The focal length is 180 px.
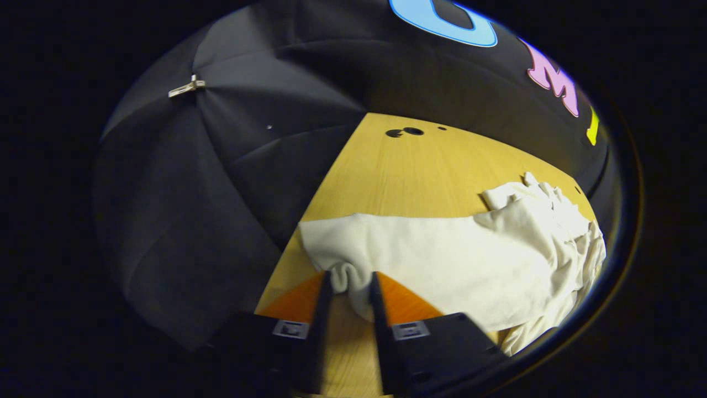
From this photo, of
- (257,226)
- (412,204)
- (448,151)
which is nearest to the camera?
(412,204)

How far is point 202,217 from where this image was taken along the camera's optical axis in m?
0.333

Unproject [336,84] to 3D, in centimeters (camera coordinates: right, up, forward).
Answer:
(-4.7, 39.9, 41.2)

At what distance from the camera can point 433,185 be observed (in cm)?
23.9

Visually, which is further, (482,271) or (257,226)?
(257,226)

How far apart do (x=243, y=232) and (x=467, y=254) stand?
538mm

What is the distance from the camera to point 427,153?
0.321 metres

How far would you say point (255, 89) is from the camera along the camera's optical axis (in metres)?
0.319

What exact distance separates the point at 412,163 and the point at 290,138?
365mm

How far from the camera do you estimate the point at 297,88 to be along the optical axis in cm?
37.9

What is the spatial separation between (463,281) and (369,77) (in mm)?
547

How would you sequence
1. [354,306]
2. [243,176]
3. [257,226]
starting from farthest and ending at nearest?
1. [257,226]
2. [243,176]
3. [354,306]

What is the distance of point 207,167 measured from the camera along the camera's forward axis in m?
0.333

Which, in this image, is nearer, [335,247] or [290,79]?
[335,247]

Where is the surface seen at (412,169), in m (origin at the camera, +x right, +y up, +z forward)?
(0.098, 0.062, 0.270)

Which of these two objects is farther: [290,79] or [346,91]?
[346,91]

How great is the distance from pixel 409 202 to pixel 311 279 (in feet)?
0.502

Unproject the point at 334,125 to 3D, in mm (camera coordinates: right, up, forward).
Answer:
(-54, 281, 511)

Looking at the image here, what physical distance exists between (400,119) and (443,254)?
491 mm

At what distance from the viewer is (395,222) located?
0.185m

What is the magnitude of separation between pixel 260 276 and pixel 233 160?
427mm

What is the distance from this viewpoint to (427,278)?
0.434ft

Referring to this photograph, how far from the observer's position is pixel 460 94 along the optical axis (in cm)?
34.1
